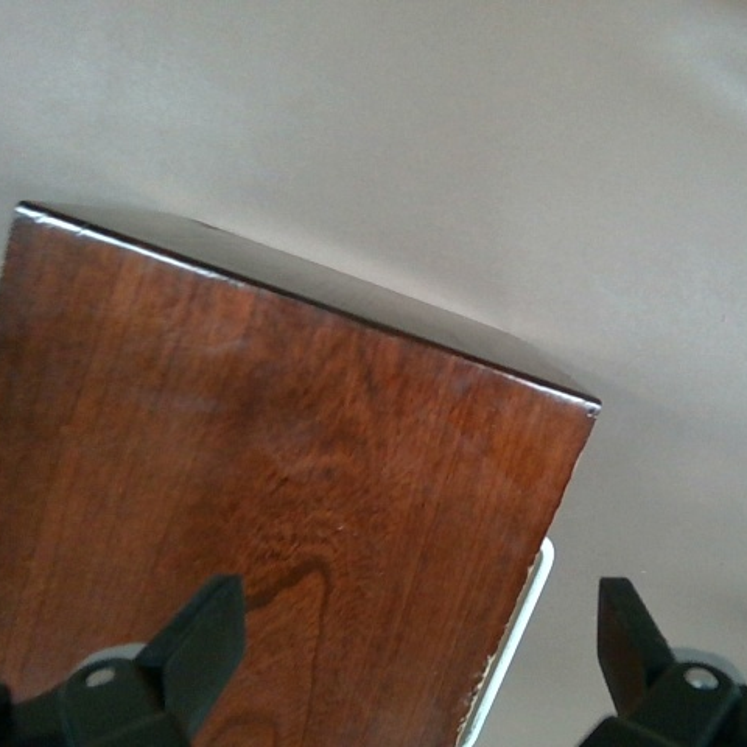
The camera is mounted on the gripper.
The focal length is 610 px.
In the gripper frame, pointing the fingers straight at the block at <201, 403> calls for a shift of 0.10 m to the left and 0.04 m up.
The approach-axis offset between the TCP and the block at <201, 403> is 0.10 m.
